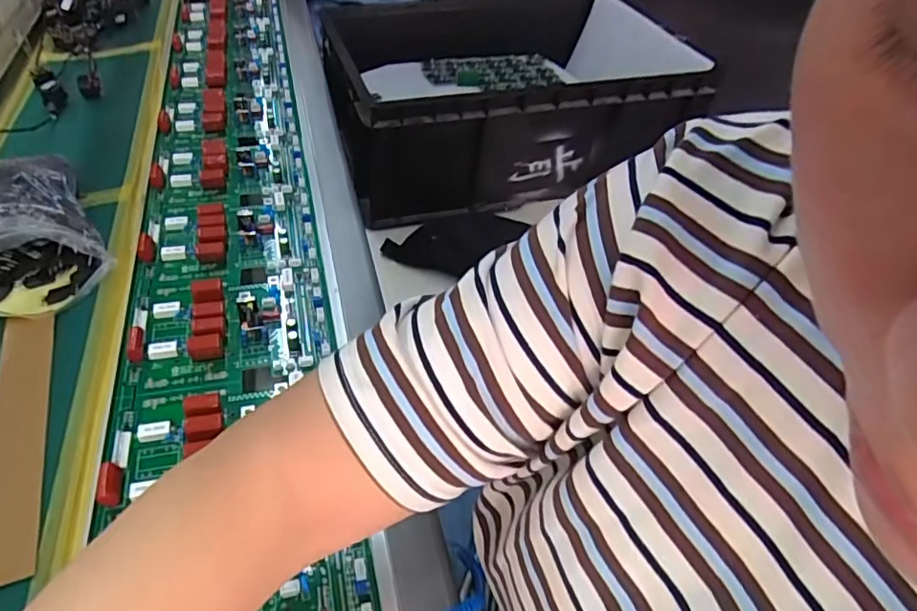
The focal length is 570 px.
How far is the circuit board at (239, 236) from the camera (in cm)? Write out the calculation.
Opposite edges: (138, 240), (315, 225)
Real size ≈ 18.3 cm
Size in pixels = √((315 − 138)² + (240 − 225)²) = 178 px
Depth = focal length × real size ÷ size in pixels = 570 × 18.3 ÷ 178 = 58.6 cm
